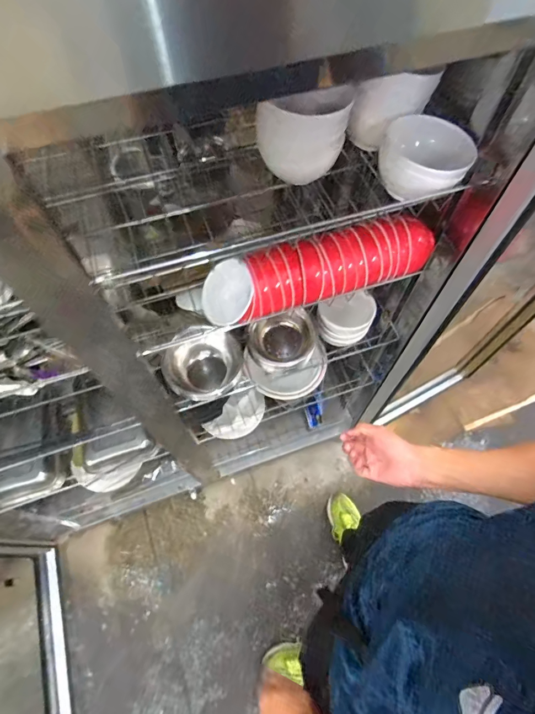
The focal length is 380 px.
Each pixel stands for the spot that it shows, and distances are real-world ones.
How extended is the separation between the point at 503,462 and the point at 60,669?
132.9cm

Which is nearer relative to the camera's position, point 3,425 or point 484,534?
point 484,534

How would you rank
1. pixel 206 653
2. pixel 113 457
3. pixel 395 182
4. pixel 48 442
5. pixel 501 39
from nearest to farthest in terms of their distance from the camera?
pixel 501 39 < pixel 395 182 < pixel 48 442 < pixel 113 457 < pixel 206 653

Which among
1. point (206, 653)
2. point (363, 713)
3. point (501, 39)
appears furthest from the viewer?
point (206, 653)

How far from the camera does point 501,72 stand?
1.557 feet

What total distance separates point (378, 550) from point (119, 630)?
1217mm

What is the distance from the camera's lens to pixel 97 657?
125.3 centimetres

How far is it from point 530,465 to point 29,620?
67.56 inches

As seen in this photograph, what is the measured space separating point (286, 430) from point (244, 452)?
0.170 meters

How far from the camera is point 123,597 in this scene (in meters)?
1.339

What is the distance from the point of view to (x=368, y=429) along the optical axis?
60.9cm

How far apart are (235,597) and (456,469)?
110.7 cm

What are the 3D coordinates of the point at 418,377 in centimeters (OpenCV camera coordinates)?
(58.3, 7.8, 145.3)

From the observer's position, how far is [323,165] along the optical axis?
0.519 m

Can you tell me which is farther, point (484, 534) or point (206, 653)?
point (206, 653)

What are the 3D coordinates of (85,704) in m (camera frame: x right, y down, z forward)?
(-0.567, 1.081, 1.168)

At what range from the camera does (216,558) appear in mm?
1364

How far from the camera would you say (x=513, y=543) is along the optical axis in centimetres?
32.5

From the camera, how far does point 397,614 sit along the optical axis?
0.377m

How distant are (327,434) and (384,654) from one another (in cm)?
98.5

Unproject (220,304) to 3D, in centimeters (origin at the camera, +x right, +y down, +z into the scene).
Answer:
(-8.2, -9.3, 66.3)

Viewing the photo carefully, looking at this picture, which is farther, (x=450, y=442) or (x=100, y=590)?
(x=450, y=442)

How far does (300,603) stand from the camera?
1.282 metres
